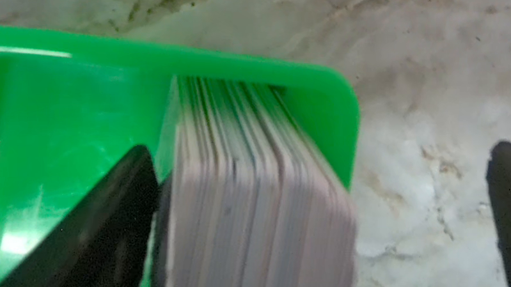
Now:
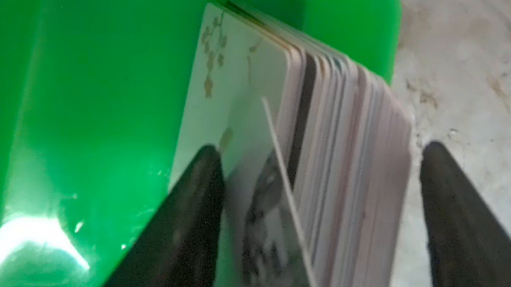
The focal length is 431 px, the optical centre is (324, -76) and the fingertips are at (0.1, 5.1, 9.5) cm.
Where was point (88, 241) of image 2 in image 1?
out of view
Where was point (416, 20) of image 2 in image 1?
[429, 78]
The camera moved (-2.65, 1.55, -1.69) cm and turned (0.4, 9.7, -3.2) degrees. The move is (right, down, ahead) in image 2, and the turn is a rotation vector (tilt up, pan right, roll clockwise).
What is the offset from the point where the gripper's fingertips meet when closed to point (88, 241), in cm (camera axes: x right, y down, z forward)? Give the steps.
Match in image 1: out of view, so can't triangulate
Depth by eye ≈ 12.1 cm
Right of the camera ≈ -6.7 cm
Down from the camera ≈ 8.3 cm
Offset = (right, down, depth) - fingertips = (-6.7, 8.3, 12.1) - (0.1, 5.1, 9.5) = (-6.8, 3.2, 2.6) cm
Would closing now pinch that exact spot? no
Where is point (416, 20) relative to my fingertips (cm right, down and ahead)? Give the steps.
Match in image 1: (429, 78)
Lens distortion: small
With the camera's turn undone = (429, 78) rotated by (-0.4, -9.7, 3.2) degrees = (346, 81)
Shift in x = 346 - 416 = -70 px
Pixels from centre = 346 - 324 = 22 px
Depth = (focal length × move right - pixels from centre × move ahead) / shift = (431 × (-2.65) - 22 × (-1.69)) / (-70) = (-1142.15 - (-37.18)) / (-70) = -1104.97 / (-70) = 15.8 cm
Right of the camera ≈ 3.3 cm
Down from the camera ≈ 3.3 cm
Offset = (right, down, depth) - fingertips = (3.3, 3.3, 15.8) - (0.1, 5.1, 9.5) = (3.2, -1.8, 6.3) cm
Would closing now pinch that exact spot? no
